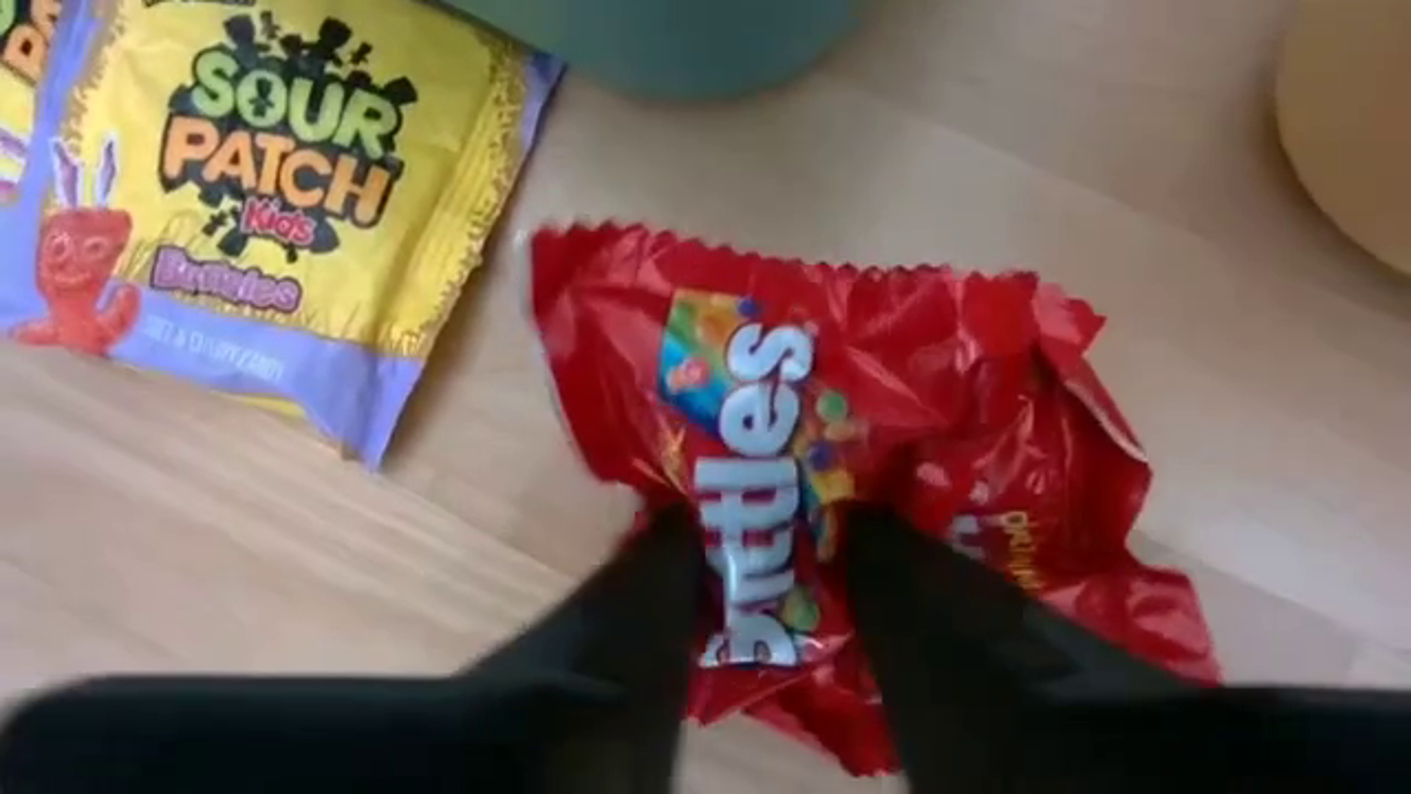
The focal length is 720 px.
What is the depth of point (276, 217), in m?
0.113
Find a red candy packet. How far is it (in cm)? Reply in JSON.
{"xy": [785, 389], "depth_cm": 8.8}
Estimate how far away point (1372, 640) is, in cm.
10.5
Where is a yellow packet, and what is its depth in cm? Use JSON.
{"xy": [296, 133], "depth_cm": 11.3}
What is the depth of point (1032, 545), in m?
0.093
